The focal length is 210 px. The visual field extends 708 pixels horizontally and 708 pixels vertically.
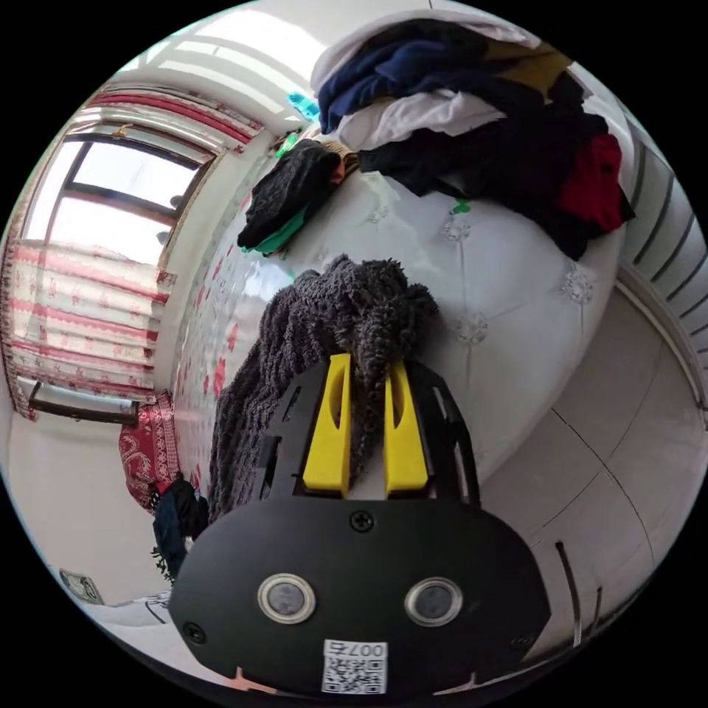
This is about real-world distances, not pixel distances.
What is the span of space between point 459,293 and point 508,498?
0.725 feet

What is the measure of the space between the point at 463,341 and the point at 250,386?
366mm

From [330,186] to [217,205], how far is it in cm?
172.3

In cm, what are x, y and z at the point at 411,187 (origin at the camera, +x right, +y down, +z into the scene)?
(8.9, -27.0, 24.9)

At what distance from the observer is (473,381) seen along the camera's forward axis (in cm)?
18.3

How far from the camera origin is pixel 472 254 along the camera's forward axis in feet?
0.641

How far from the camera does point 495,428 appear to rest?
16.3 centimetres

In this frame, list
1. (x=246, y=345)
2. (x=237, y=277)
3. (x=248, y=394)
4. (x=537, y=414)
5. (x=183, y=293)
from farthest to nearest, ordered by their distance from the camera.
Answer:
(x=183, y=293), (x=237, y=277), (x=246, y=345), (x=248, y=394), (x=537, y=414)

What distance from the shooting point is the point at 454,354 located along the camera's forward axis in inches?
7.82

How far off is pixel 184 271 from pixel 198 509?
6.003 feet

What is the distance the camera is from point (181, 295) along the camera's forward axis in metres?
1.456

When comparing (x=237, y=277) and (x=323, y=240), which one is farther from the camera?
(x=237, y=277)

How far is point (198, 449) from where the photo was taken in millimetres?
817

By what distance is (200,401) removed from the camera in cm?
80.7

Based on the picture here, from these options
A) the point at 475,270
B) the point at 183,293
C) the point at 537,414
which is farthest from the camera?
the point at 183,293

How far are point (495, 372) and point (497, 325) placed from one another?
4.7 cm

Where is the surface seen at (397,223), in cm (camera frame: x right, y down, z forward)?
(6.4, -20.5, 26.7)

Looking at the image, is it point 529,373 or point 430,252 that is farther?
point 430,252

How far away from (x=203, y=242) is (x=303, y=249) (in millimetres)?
1730

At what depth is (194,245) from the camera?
129.9cm

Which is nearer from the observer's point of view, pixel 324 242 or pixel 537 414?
pixel 537 414

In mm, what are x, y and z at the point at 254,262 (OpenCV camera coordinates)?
(-349, -339, 617)

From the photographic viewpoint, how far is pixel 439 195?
8.98 inches
